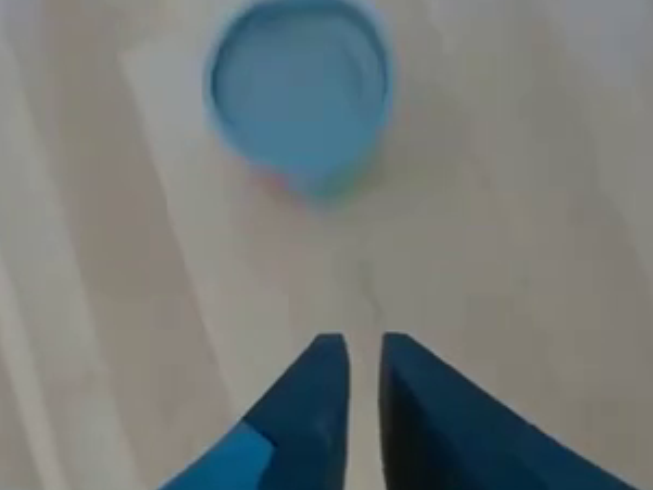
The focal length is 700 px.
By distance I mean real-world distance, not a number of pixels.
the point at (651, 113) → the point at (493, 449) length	28.5 centimeters
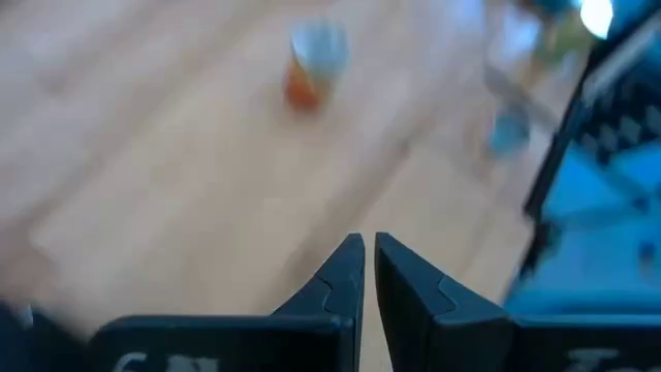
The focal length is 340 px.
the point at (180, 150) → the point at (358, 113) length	24.5 centimeters
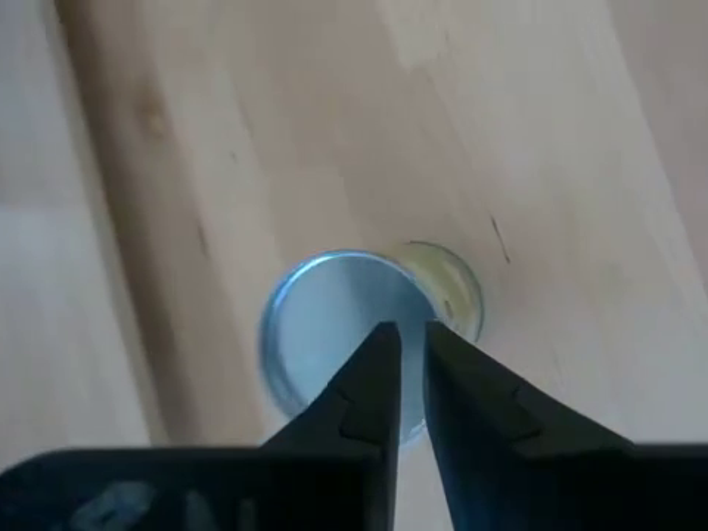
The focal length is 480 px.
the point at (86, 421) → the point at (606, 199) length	29.8 centimeters
